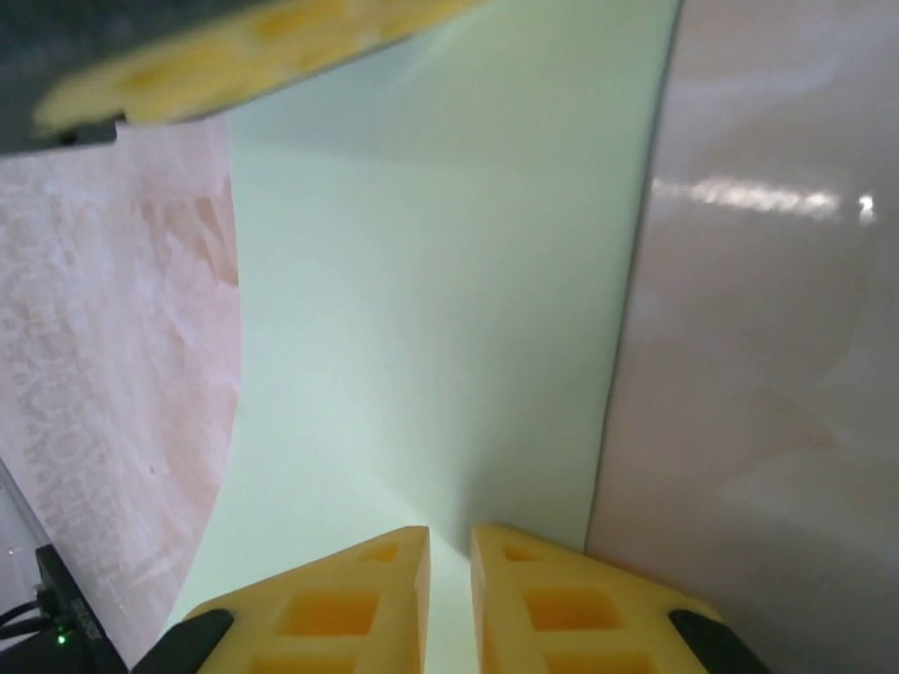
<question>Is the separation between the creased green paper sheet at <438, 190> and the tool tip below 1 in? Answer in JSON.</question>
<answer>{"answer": false}</answer>
